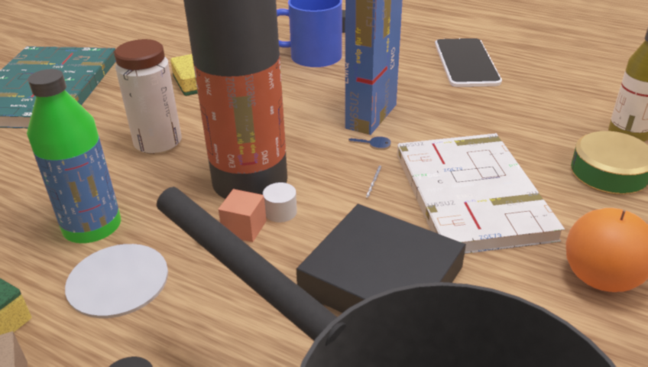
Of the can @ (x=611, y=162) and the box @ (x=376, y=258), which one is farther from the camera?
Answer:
Measured from the camera, the farther of the box @ (x=376, y=258) and the can @ (x=611, y=162) is the can.
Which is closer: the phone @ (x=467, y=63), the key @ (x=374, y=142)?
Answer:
Between the phone @ (x=467, y=63) and the key @ (x=374, y=142), the one that comes first in depth is the key.
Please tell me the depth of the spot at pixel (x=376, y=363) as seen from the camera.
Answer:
The camera is separated from the spot at pixel (x=376, y=363) by 18.3 inches.
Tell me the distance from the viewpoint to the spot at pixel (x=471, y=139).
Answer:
The distance between the camera and the spot at pixel (x=471, y=139) comes out to 29.9 inches.
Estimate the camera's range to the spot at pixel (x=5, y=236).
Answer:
The depth of the spot at pixel (x=5, y=236) is 25.9 inches.
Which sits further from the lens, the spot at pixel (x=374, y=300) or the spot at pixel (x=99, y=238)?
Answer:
Between the spot at pixel (x=99, y=238) and the spot at pixel (x=374, y=300), the one lying at greater depth is the spot at pixel (x=99, y=238).
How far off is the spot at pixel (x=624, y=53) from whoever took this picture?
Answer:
The z-distance from the camera to the spot at pixel (x=624, y=53) is 38.6 inches.
